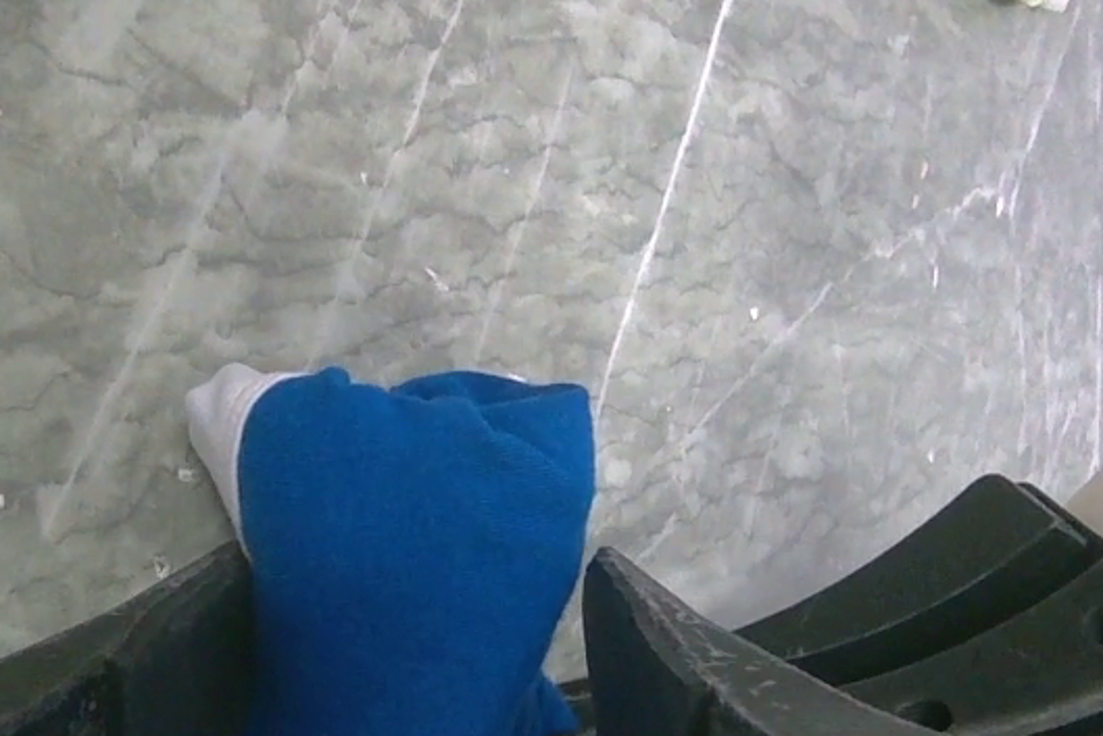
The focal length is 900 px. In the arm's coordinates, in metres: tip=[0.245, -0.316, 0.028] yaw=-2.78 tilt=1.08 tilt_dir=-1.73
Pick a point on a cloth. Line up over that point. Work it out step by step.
Cloth: at (409, 488)
Going straight down, the gripper lands at: (411, 557)
Error right in the picture ≈ -0.015 m
Error up in the picture ≈ 0.013 m
Picture right, in the arm's axes = (cos(yaw), sin(yaw)) = (cos(-2.78), sin(-2.78)) = (-0.935, -0.354)
Picture up, in the arm's axes = (-sin(yaw), cos(yaw)) = (0.354, -0.935)
Move = error right · picture right + error up · picture up = -0.015 · (-0.935, -0.354) + 0.013 · (0.354, -0.935) = (0.019, -0.007) m
New position = tip + move = (0.245, -0.316) + (0.019, -0.007) = (0.264, -0.323) m
Length of the move = √(0.019² + (-0.007)²) = 0.02025 m
Lined up already (within 0.02 m)? 0.02025 ≥ 0.02, so no
